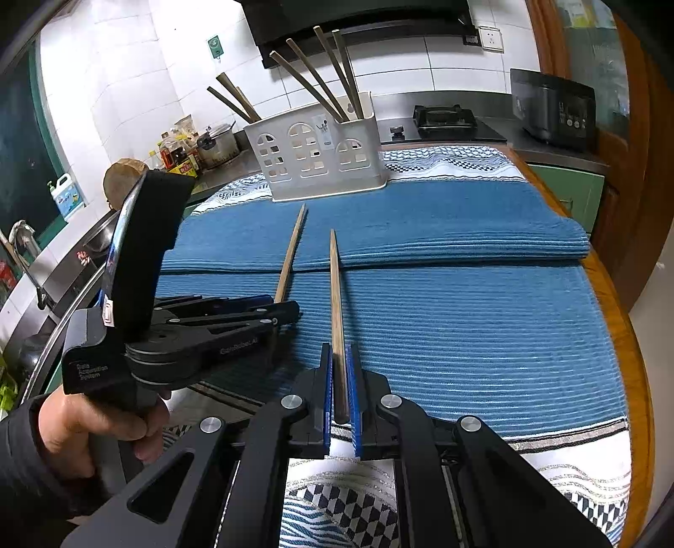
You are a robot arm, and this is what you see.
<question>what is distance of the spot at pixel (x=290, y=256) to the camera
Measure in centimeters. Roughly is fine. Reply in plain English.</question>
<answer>The range from the camera to the spot at pixel (x=290, y=256) is 27 cm.</answer>
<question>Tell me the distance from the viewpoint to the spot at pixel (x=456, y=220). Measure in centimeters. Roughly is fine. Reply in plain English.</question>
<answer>Relative to the camera, the spot at pixel (x=456, y=220) sits at a depth of 25 cm.</answer>
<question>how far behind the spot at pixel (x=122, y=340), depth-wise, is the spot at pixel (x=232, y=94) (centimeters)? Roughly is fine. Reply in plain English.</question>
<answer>From the viewpoint, the spot at pixel (x=232, y=94) is farther than the spot at pixel (x=122, y=340) by approximately 19 cm.</answer>
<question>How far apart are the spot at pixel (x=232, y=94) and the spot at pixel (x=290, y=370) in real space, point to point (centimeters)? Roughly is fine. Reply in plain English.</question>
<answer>Measured point to point, the spot at pixel (x=232, y=94) and the spot at pixel (x=290, y=370) are 37 cm apart.</answer>
